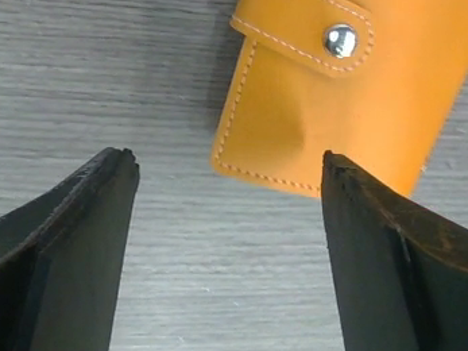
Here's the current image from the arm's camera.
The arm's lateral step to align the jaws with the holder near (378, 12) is 1.7 in right.
